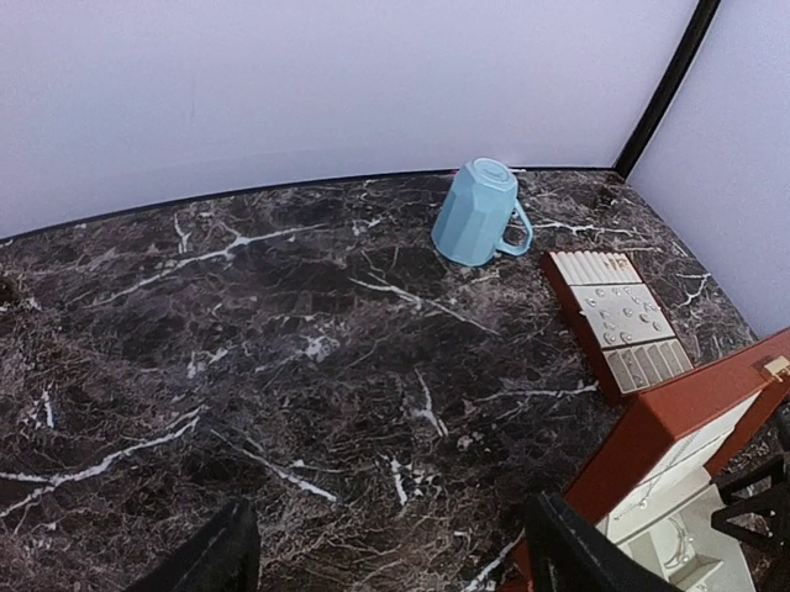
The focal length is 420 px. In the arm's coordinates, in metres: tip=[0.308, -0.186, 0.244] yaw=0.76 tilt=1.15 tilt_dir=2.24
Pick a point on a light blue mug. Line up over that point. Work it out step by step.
Light blue mug: at (482, 202)
Where the gripper would land: (330, 575)
Offset right in the picture ≈ 0.128 m
Offset up in the picture ≈ 0.341 m
Picture right, in the arm's axes = (cos(yaw), sin(yaw)) = (cos(0.76), sin(0.76)) = (0.725, 0.689)
Picture up, in the arm's axes = (-sin(yaw), cos(yaw)) = (-0.689, 0.725)
Move = offset right × picture right + offset up × picture up = 0.128 × (0.725, 0.689) + 0.341 × (-0.689, 0.725) = (-0.142, 0.335) m
Target = tip + move = (0.308, -0.186) + (-0.142, 0.335) = (0.166, 0.149) m
Length of the move = √((-0.142)² + 0.335²) = 0.364 m
Lined up already (within 0.02 m)? 0.364 ≥ 0.02, so no
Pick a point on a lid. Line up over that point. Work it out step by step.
Lid: at (686, 424)
Where the gripper would land: (330, 575)
Offset right in the picture ≈ 0.130 m
Offset up in the picture ≈ 0.032 m
Picture right, in the arm's axes = (cos(yaw), sin(yaw)) = (cos(0.76), sin(0.76)) = (0.725, 0.689)
Picture up, in the arm's axes = (-sin(yaw), cos(yaw)) = (-0.689, 0.725)
Move = offset right × picture right + offset up × picture up = 0.130 × (0.725, 0.689) + 0.032 × (-0.689, 0.725) = (0.072, 0.113) m
Target = tip + move = (0.308, -0.186) + (0.072, 0.113) = (0.380, -0.073) m
Length of the move = √(0.072² + 0.113²) = 0.134 m
Lined up already (within 0.02 m)? 0.134 ≥ 0.02, so no
